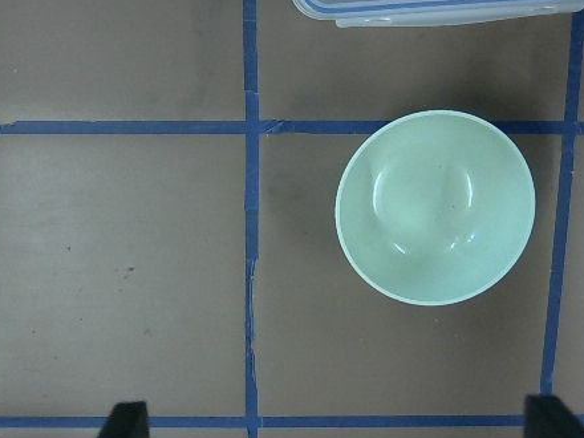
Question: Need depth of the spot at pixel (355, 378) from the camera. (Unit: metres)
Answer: 0.509 m.

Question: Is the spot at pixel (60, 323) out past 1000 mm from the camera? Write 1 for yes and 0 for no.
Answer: 0

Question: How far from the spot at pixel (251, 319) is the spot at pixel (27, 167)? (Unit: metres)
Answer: 0.209 m.

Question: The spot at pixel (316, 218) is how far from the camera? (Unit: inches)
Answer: 18.8 in.

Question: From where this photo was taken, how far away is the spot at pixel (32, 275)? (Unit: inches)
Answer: 19.1 in.

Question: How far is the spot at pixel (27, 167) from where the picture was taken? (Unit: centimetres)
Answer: 46.5 cm.

